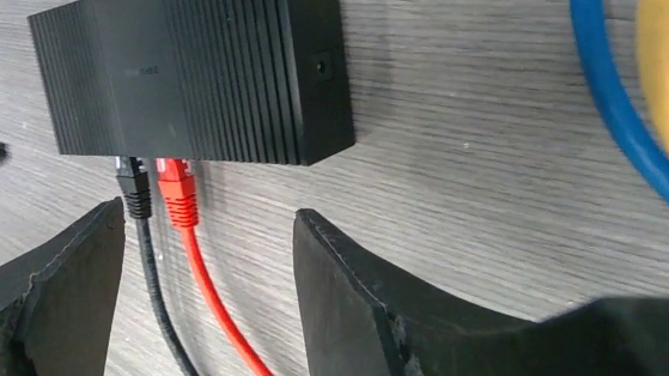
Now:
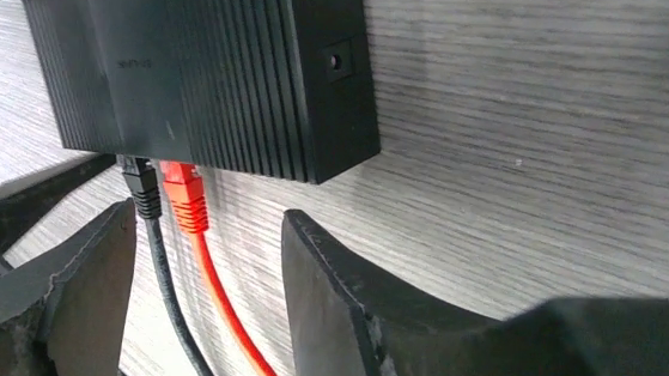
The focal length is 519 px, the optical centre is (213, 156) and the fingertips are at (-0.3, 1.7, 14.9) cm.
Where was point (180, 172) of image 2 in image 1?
[175, 170]
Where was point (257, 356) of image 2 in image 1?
[242, 345]
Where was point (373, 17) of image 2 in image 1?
[349, 32]
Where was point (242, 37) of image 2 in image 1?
[244, 45]
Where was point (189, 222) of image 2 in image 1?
[182, 216]
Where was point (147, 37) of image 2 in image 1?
[154, 47]
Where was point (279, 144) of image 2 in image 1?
[275, 134]
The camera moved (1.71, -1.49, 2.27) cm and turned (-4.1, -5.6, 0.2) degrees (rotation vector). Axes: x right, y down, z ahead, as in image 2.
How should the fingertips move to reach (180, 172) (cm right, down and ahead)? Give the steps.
Match in image 1: (175, 170)
Lens distortion: small
Corrected for the turn = (175, 170) rotated by (4.1, 5.6, -0.2) degrees = (226, 133)
Disparity in x = 226 - 180 = 46 px
Pixels from centre = 226 - 213 = 13 px
Depth = (focal length * move right - pixels from centre * move ahead) / disparity = (519 * 1.71 - 13 * 2.27) / 46 = (887.49 - 29.51) / 46 = 857.98 / 46 = 18.7 cm
Right of the camera = (x - centre x) * depth / focal length = (180 - 213) * 18.7 / 519 = -1.2 cm
Down from the camera = (y - centre y) * depth / focal length = (172 - 156) * 18.7 / 519 = 0.6 cm
From the fingertips = (right, down, depth) - fingertips = (-1.2, 0.6, 18.7) - (-0.3, 1.7, 14.9) = (-0.9, -1.1, 3.8) cm
Between the fingers? no
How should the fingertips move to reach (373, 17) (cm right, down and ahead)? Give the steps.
Match in image 1: (349, 32)
Lens distortion: small
Corrected for the turn = (349, 32) rotated by (4.1, 5.6, -0.2) degrees = (408, -13)
Disparity in x = 408 - 373 = 35 px
Pixels from centre = 408 - 213 = 195 px
Depth = (focal length * move right - pixels from centre * move ahead) / disparity = (519 * 1.71 - 195 * 2.27) / 35 = (887.49 - 442.65) / 35 = 444.84 / 35 = 12.7 cm
Right of the camera = (x - centre x) * depth / focal length = (373 - 213) * 12.7 / 519 = 3.9 cm
Down from the camera = (y - centre y) * depth / focal length = (17 - 156) * 12.7 / 519 = -3.4 cm
From the fingertips = (right, down, depth) - fingertips = (3.9, -3.4, 12.7) - (-0.3, 1.7, 14.9) = (4.2, -5.1, -2.2) cm
Between the fingers? no
